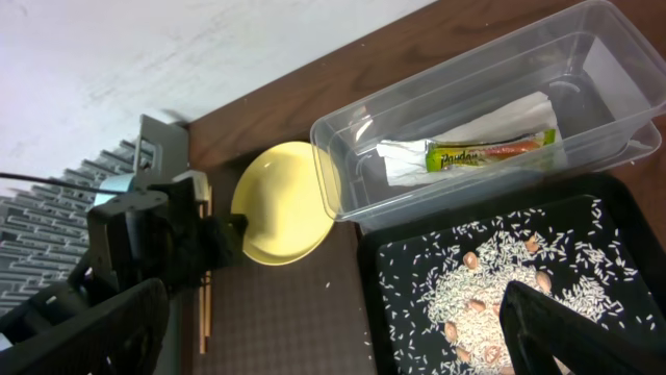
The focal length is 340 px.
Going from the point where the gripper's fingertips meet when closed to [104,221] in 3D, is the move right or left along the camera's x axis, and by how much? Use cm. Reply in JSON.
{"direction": "left", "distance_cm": 20.1}

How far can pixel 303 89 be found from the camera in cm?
57.4

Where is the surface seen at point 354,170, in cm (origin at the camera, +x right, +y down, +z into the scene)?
(3.4, -2.2, 46.4)

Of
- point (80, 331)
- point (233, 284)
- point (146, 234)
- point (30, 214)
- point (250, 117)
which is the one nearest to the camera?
point (80, 331)

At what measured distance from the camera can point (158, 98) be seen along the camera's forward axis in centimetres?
60.9

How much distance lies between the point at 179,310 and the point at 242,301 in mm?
117

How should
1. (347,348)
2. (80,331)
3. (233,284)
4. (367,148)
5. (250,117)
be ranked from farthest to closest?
(250,117) > (233,284) > (367,148) > (347,348) > (80,331)

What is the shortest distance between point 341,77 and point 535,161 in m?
0.325

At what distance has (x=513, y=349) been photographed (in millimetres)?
89

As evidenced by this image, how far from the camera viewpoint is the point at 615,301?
1.015 ft

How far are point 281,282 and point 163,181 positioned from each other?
279 mm

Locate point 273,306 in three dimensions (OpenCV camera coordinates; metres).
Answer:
(-0.077, 0.164, 0.460)

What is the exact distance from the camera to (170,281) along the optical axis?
1.158 feet

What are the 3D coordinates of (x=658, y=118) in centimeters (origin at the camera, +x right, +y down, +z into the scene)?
(33.6, -6.9, 34.3)

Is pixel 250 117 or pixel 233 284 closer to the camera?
pixel 233 284

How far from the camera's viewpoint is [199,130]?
657 millimetres

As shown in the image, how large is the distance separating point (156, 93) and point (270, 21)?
24.9 centimetres

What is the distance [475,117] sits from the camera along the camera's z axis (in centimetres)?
41.8

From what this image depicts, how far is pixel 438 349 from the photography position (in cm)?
35.8

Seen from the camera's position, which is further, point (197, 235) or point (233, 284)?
point (233, 284)

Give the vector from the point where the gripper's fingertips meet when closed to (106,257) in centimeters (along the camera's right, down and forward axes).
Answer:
(-20.4, 3.1, 21.1)

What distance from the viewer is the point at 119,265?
310 millimetres

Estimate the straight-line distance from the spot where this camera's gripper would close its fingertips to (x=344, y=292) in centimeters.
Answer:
34.2

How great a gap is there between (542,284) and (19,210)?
1012mm

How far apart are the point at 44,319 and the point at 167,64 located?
40.8 centimetres

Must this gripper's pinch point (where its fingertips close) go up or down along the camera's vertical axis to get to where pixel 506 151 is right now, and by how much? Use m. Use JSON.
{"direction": "up", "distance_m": 0.073}

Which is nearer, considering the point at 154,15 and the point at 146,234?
the point at 146,234
